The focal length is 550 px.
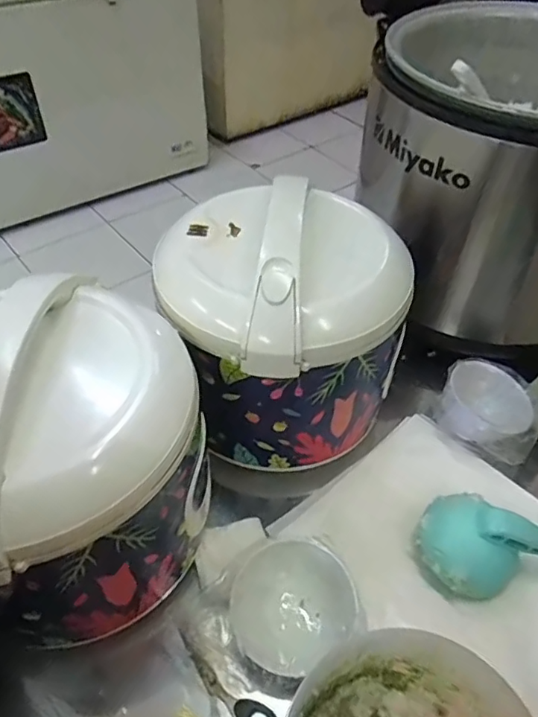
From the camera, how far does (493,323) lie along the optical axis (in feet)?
2.535

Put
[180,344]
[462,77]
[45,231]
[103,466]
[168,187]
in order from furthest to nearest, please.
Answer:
[168,187]
[45,231]
[462,77]
[180,344]
[103,466]

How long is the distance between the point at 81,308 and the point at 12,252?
2139mm

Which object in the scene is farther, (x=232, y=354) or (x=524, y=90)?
(x=524, y=90)

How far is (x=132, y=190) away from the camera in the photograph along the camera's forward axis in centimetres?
262.2

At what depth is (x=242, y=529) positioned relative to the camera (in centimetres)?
54.3

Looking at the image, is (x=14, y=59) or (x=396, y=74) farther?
(x=14, y=59)

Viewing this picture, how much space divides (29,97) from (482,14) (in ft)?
6.443

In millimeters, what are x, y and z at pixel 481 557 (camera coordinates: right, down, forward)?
(191, 178, 485)

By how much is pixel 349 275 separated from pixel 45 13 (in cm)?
205.5

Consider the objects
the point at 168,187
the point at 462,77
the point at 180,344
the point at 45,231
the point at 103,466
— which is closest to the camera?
the point at 103,466

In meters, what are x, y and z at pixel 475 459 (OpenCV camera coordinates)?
(0.233, 0.115, 0.614)

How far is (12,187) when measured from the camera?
7.462 ft

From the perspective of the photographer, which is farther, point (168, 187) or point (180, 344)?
point (168, 187)

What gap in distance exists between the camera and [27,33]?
201.7 centimetres

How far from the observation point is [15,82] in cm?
210.8

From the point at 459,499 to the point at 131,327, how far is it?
35.2 cm

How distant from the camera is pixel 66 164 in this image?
7.818 feet

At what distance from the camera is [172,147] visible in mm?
2590

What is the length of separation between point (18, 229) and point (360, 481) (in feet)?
7.259

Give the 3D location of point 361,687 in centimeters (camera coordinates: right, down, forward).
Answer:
(7.4, 26.5, 43.5)

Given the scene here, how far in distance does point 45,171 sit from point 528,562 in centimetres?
238.1

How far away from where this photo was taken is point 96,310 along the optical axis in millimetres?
438
